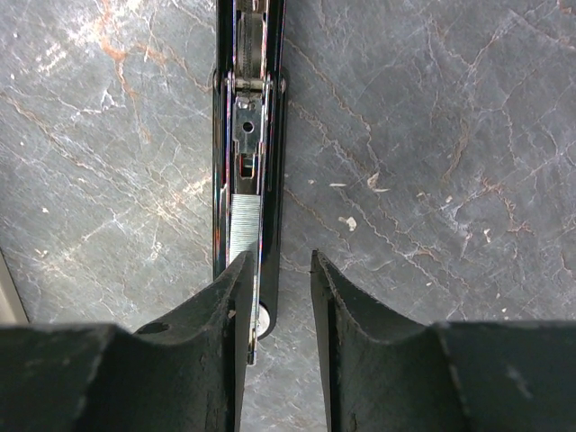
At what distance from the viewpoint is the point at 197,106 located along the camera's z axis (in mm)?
157

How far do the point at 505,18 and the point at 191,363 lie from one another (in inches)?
6.93

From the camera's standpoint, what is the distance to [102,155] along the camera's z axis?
16.5 centimetres

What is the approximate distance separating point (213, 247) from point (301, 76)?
3.62 inches

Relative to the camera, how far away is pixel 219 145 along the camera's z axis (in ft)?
0.49

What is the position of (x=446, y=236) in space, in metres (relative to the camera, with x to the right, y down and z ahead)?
(0.087, 0.011, 0.190)

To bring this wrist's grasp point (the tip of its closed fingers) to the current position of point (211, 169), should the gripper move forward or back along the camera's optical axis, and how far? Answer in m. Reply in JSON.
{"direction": "forward", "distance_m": 0.020}

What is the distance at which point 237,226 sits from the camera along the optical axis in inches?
6.02

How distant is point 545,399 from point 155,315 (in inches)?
8.17

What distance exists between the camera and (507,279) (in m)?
0.20

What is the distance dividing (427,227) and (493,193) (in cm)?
3.7

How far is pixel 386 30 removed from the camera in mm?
146

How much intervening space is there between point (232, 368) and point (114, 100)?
0.422 feet

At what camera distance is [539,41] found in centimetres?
15.0

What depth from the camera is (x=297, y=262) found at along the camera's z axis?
19.4cm

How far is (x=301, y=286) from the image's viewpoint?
0.20m

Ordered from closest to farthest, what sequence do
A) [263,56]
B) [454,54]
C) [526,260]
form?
[263,56] → [454,54] → [526,260]

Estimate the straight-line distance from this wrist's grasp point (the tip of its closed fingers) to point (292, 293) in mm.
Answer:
60

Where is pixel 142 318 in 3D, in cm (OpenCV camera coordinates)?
(-8.5, 6.0, 20.7)

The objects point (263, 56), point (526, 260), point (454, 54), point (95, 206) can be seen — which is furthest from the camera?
point (526, 260)

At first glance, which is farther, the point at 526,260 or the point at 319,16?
the point at 526,260

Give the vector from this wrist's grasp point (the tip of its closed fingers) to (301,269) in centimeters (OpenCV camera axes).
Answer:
(1.1, 1.1, 4.7)

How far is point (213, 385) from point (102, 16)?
0.488 ft

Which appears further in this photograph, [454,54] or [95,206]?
[95,206]

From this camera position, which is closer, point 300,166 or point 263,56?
point 263,56

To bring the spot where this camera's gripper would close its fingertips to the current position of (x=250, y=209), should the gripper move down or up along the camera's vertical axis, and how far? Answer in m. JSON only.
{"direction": "up", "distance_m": 0.021}

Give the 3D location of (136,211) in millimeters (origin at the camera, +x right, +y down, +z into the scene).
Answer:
(-76, -2, 178)
